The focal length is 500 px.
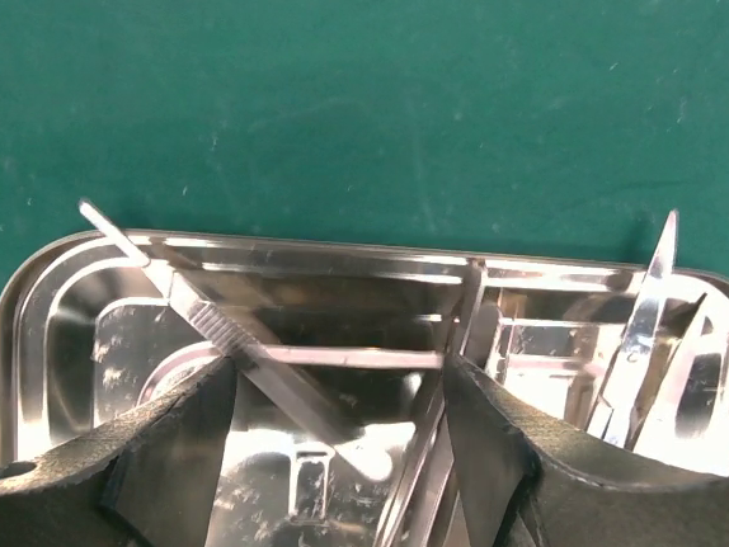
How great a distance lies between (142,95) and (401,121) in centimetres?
7.7

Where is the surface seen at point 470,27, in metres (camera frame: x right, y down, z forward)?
(0.032, -0.075, 0.151)

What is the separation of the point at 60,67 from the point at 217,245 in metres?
0.067

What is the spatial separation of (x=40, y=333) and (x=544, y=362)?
0.525 feet

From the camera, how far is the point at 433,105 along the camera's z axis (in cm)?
15.3

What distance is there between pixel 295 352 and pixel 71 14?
4.61 inches

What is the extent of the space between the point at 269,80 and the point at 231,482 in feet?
0.422

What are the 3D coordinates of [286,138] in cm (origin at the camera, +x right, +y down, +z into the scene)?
(-2.4, -4.1, 15.1)

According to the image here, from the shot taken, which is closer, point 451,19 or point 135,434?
point 135,434

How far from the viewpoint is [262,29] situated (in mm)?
146

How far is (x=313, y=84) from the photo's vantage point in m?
0.149

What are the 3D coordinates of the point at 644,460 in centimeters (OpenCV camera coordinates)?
(4.2, 2.8, 7.3)

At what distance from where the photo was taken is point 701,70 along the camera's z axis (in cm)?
15.8

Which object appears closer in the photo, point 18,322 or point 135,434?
point 135,434

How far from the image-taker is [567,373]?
168 millimetres

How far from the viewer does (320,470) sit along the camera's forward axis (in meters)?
0.164

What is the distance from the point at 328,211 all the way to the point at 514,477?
97 millimetres

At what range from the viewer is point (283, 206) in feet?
0.502

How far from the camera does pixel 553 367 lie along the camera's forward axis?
168 millimetres

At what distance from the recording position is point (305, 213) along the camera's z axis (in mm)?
154
